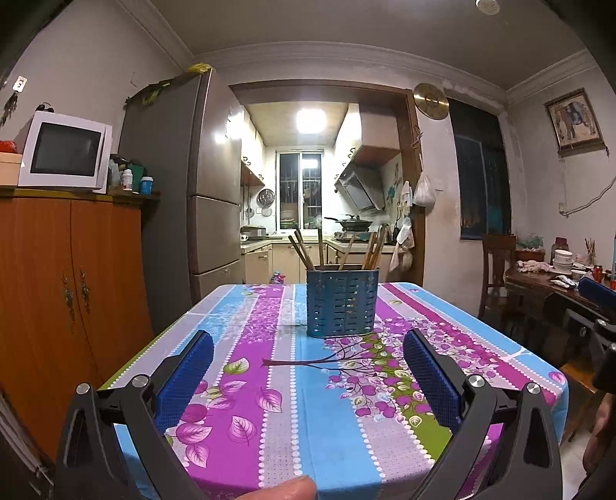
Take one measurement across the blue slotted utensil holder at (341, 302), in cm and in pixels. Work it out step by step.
True span: about 14.3 cm
Edge pixels: (306, 301), (375, 301)
Span in the image = 375 - 306 = 69 px
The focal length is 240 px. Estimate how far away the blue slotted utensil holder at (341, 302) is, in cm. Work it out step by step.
Distance = focal length * true span / span in the image = 240 * 14.3 / 69 = 49.7 cm
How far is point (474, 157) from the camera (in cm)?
161.8
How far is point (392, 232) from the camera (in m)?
2.193
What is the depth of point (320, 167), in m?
3.775
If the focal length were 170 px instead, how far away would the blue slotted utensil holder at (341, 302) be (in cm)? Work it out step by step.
Distance = focal length * true span / span in the image = 170 * 14.3 / 69 = 35.2 cm
